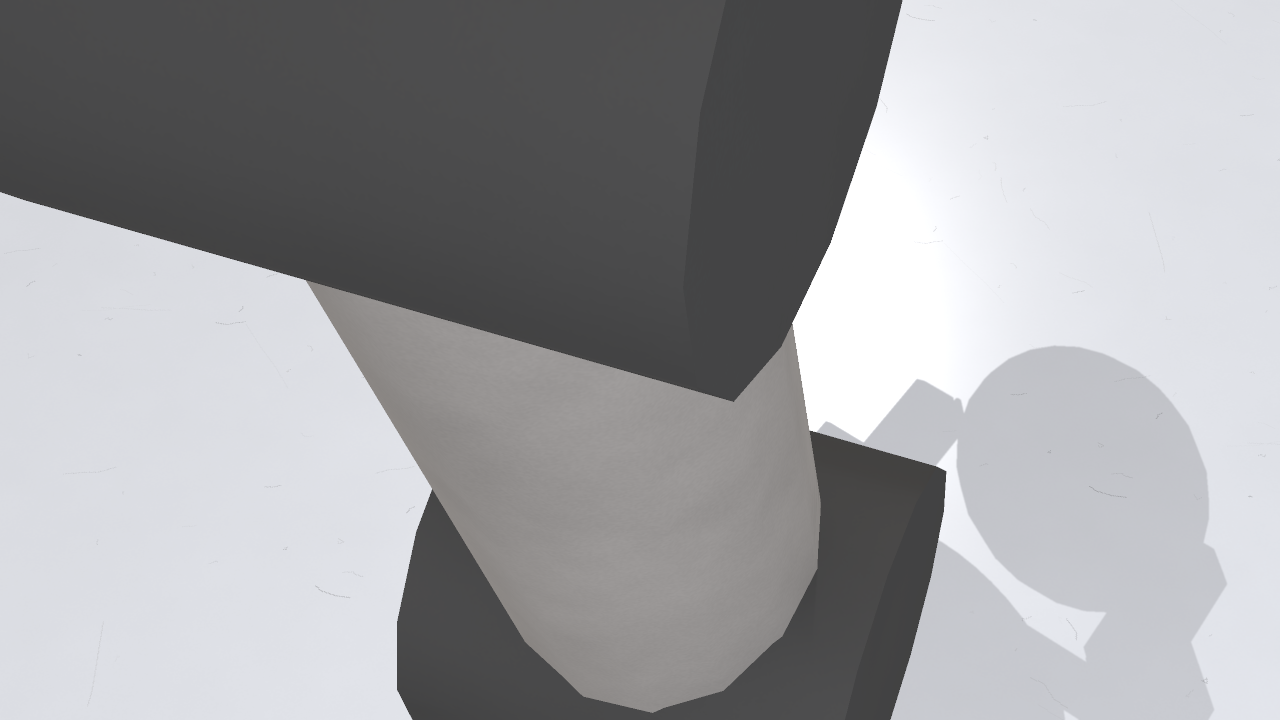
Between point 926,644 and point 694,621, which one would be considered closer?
point 694,621

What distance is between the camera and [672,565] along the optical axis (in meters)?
0.374

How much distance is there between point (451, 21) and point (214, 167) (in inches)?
1.46

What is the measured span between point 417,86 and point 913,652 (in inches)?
19.02

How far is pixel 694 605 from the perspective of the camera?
0.395 meters

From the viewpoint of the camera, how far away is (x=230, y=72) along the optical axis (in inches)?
8.95

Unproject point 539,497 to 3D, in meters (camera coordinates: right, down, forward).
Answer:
(-0.016, 0.022, 0.340)

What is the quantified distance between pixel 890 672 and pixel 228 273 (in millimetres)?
379

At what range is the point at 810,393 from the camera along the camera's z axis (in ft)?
2.460

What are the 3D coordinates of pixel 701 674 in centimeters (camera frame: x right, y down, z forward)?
(1.2, 6.3, 43.4)

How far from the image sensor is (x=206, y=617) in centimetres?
68.6

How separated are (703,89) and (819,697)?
0.828 ft

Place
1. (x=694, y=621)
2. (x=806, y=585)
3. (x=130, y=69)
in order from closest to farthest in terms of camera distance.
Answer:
1. (x=130, y=69)
2. (x=694, y=621)
3. (x=806, y=585)

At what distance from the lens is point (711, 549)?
14.89 inches

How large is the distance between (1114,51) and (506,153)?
0.697m

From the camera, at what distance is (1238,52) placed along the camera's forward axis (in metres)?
0.876

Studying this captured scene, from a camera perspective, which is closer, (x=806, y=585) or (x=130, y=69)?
(x=130, y=69)

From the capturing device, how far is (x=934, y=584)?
69.3 cm

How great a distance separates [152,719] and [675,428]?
380 mm

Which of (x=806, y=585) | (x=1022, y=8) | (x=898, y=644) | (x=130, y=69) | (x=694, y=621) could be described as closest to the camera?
(x=130, y=69)

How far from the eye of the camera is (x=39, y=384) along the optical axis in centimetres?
75.6

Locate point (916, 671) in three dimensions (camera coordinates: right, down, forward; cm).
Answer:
(8.6, 9.7, 67.0)
